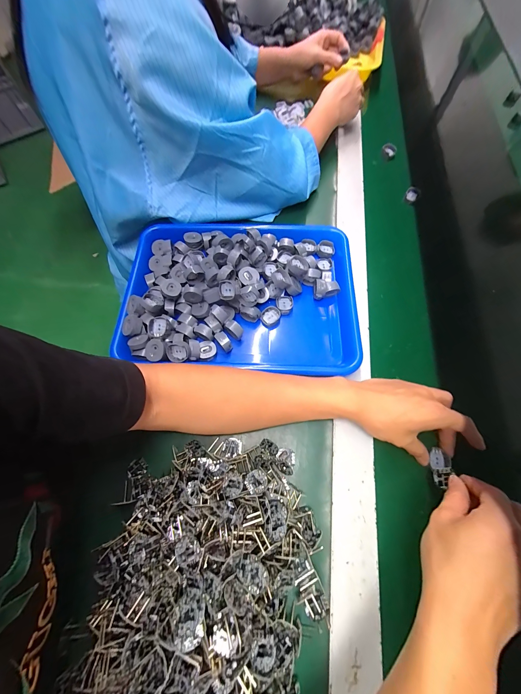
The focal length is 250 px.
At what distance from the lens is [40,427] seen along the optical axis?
0.608 feet

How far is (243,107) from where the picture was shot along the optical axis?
1.100 ft

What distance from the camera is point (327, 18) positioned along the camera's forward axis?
625mm

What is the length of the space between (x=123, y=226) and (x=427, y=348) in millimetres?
537

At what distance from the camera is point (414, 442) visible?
287 millimetres

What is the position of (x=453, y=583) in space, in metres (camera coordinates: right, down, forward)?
(0.145, 0.179, 0.191)

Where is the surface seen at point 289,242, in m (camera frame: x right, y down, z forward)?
(0.047, -0.167, 0.405)

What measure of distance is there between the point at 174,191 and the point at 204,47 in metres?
0.167

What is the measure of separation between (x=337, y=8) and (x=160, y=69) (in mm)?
691

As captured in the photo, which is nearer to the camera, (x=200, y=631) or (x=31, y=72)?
(x=200, y=631)

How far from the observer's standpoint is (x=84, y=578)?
0.266 metres

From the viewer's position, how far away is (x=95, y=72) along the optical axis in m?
0.301

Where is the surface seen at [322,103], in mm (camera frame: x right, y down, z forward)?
(114, -445, 463)

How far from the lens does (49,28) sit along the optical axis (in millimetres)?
272

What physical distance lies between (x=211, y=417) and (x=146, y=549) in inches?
5.43

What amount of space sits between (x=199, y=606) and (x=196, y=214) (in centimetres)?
49.4

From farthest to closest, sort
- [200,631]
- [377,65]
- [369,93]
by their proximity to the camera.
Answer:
1. [369,93]
2. [377,65]
3. [200,631]

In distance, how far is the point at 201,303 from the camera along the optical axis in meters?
0.361

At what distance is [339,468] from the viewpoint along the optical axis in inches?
11.99

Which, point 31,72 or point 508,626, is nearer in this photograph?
point 508,626

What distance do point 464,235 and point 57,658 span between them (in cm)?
149.1

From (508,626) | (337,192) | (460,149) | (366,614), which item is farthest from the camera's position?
(460,149)

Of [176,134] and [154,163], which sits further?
[154,163]
